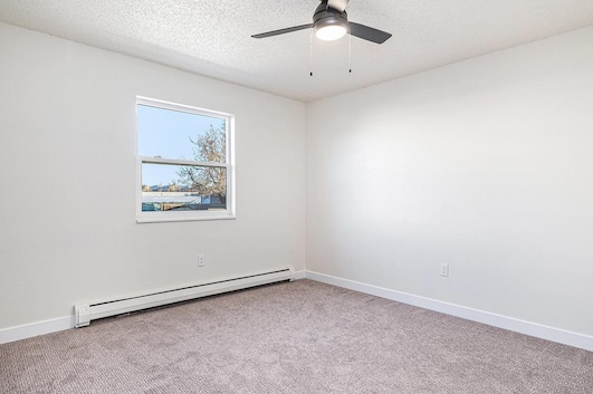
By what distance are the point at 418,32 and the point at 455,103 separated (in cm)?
95

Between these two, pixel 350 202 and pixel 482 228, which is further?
pixel 350 202

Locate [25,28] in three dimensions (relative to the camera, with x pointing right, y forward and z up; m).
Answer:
(-2.17, 2.90, 1.35)

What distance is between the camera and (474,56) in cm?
333

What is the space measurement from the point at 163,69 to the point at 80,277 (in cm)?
214

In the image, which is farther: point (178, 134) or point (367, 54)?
point (178, 134)

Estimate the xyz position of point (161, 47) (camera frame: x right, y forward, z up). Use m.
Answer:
(-1.20, 3.22, 1.34)

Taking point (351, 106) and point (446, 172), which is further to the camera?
point (351, 106)

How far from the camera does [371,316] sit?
346cm

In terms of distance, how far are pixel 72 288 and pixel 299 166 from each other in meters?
2.99

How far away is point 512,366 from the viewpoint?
245 centimetres

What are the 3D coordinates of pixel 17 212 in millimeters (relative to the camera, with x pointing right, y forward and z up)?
(-2207, 2891, -122)

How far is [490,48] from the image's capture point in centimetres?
315

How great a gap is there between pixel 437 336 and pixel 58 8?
3.83 meters

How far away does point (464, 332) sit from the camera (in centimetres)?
307

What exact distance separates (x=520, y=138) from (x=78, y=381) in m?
3.77

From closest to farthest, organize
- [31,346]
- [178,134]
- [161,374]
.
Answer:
[161,374] → [31,346] → [178,134]

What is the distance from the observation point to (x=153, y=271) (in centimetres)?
365

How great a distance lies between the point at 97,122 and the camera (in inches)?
130

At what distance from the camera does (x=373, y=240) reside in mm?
4241

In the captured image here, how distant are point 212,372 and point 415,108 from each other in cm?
313

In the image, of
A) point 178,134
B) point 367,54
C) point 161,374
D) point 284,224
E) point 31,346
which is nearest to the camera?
point 161,374

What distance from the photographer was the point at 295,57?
342 cm
